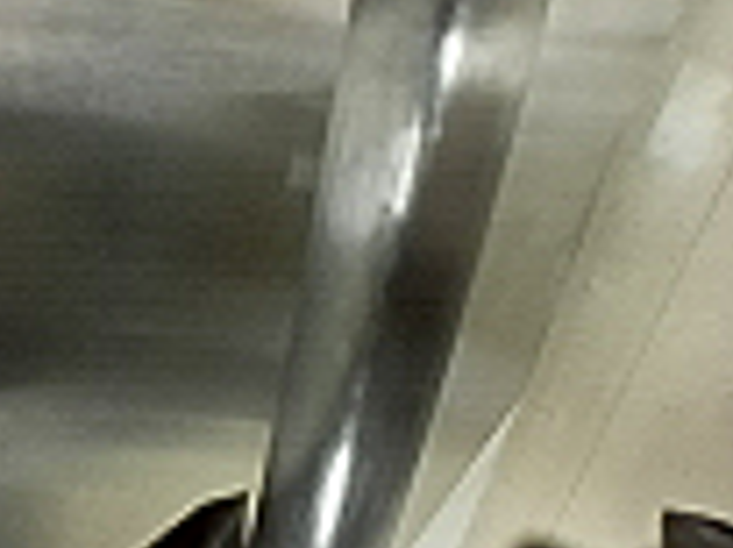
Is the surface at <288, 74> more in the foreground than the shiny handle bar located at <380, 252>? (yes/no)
no
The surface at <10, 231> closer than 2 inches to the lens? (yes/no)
no
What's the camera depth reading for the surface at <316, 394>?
4.3 inches
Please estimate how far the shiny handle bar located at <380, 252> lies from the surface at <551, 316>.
29.2 inches
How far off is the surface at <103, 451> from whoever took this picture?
7.2 inches
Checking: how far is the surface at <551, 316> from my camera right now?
31.6 inches
